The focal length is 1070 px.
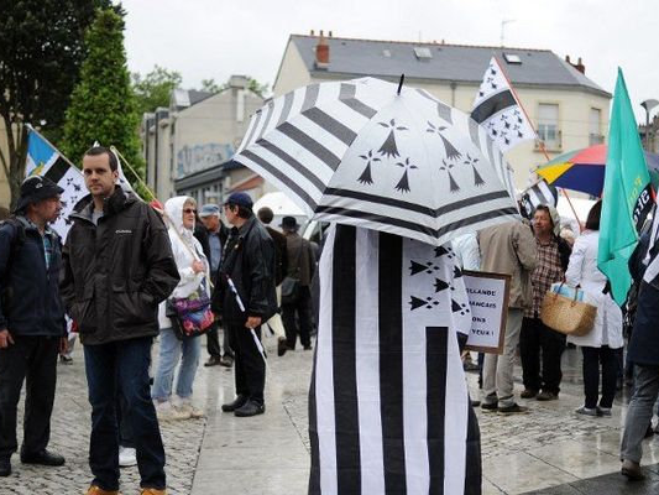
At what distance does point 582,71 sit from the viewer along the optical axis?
51.4 meters

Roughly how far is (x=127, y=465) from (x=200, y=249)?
265 centimetres

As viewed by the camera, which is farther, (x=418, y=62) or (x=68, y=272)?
(x=418, y=62)

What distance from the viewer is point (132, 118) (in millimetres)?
26218

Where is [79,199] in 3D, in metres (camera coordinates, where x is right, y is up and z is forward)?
(-2.21, 0.42, 9.52)

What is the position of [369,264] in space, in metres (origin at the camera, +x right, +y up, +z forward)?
(0.18, -0.07, 4.81)

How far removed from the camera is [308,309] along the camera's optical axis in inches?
634

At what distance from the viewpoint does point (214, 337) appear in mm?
13502

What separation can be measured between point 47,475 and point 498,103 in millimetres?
6503

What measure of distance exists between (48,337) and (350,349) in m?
3.19

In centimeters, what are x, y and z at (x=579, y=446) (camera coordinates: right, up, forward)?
(189, -150, 811)

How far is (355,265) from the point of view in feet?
15.8

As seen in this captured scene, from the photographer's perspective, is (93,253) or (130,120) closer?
(93,253)

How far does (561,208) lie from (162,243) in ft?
50.5

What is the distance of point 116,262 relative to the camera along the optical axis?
6023 millimetres

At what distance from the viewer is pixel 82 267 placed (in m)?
6.09

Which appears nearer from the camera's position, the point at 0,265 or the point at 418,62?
the point at 0,265

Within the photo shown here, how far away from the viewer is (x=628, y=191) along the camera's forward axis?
23.6 feet

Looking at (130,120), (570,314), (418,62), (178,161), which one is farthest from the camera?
(178,161)

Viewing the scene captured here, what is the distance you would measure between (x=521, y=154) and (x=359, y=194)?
136ft

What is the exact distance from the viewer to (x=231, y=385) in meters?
11.6

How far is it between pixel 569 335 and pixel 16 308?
4.89m

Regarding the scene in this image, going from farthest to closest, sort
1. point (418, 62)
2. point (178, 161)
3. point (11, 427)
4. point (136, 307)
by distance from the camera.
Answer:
point (178, 161), point (418, 62), point (11, 427), point (136, 307)
